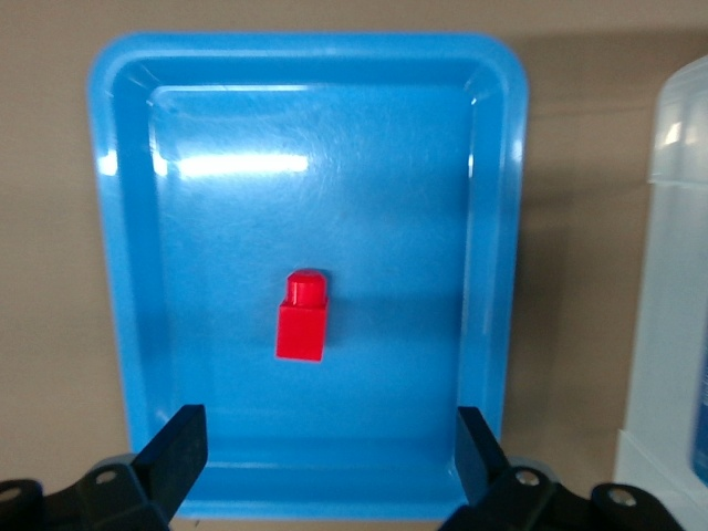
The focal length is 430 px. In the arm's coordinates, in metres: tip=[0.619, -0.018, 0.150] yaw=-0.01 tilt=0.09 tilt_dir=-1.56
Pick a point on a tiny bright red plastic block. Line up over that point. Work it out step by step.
Tiny bright red plastic block: pixel (303, 309)
Going straight down, the gripper lands at: (343, 319)
Offset right in the picture ≈ -0.024 m
Offset up in the picture ≈ 0.017 m
Picture right, in the arm's axes = (cos(yaw), sin(yaw)) = (cos(-0.01), sin(-0.01)) = (1.000, -0.010)
Picture up, in the arm's axes = (-sin(yaw), cos(yaw)) = (0.010, 1.000)
Move = offset right * picture right + offset up * picture up = -0.024 * (1.000, -0.010) + 0.017 * (0.010, 1.000) = (-0.024, 0.017) m
Goal = tip + move = (0.619, -0.018) + (-0.024, 0.017) = (0.595, -0.001) m
Length of the move = sqrt((-0.024)^2 + 0.017^2) = 0.029 m
Already lined up (within 0.02 m)? 0.029 >= 0.02, so no
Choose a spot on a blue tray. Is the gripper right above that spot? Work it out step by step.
Blue tray: pixel (355, 157)
Going straight down, the gripper lands at: (343, 319)
Offset right in the picture ≈ 0.012 m
Offset up in the picture ≈ 0.114 m
Picture right, in the arm's axes = (cos(yaw), sin(yaw)) = (cos(-0.01), sin(-0.01)) = (1.000, -0.010)
Picture up, in the arm's axes = (-sin(yaw), cos(yaw)) = (0.010, 1.000)
Move = offset right * picture right + offset up * picture up = 0.012 * (1.000, -0.010) + 0.114 * (0.010, 1.000) = (0.013, 0.114) m
Goal = tip + move = (0.619, -0.018) + (0.013, 0.114) = (0.632, 0.096) m
Length of the move = sqrt(0.013^2 + 0.114^2) = 0.115 m
Lined up (within 0.02 m)? 0.115 >= 0.02, so no
